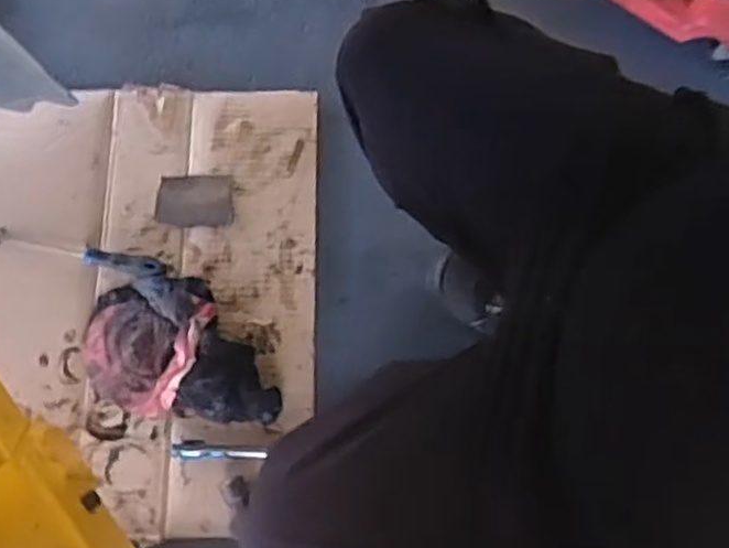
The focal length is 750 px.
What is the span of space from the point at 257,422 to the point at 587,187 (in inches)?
18.65

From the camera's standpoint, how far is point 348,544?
579mm

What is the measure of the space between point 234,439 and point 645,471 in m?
0.516

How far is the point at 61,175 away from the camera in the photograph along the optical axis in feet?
3.161

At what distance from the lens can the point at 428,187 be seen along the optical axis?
650 mm

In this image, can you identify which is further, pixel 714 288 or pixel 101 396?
pixel 101 396

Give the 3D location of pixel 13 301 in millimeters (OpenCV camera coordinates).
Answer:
(-419, 33, 899)

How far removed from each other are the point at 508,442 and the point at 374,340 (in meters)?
0.431

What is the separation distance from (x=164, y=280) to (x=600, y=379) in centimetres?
57.7

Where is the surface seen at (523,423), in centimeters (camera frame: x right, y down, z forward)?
(11.2, 10.5, 52.3)

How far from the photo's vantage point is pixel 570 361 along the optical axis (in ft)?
1.717

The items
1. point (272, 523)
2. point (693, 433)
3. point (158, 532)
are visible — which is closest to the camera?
point (693, 433)

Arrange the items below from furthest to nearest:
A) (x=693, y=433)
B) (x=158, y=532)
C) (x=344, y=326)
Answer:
(x=344, y=326) → (x=158, y=532) → (x=693, y=433)

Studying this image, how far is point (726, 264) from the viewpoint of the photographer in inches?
19.74

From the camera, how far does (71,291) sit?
36.42 inches

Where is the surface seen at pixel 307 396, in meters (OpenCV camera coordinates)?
(-0.069, 0.148, 0.908)

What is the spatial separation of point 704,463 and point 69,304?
2.407 feet

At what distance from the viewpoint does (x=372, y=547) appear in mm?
569

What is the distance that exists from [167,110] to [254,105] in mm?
117

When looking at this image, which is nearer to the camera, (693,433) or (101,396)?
(693,433)

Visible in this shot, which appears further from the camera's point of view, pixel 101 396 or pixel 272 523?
pixel 101 396

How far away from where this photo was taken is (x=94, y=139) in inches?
38.67

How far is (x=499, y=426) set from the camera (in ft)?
1.732
